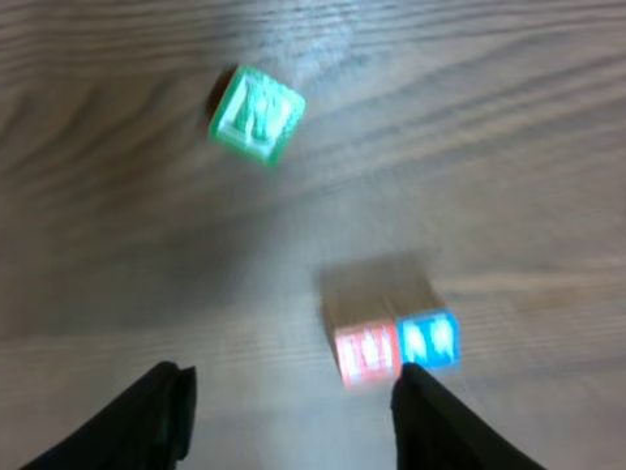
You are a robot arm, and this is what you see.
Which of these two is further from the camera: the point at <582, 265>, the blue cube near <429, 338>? point at <582, 265>
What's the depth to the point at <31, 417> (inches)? 8.7
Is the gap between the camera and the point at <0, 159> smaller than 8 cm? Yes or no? no
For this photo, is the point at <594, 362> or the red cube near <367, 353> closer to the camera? red cube near <367, 353>
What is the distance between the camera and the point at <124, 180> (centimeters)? 18.4
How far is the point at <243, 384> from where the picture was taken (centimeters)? 23.7
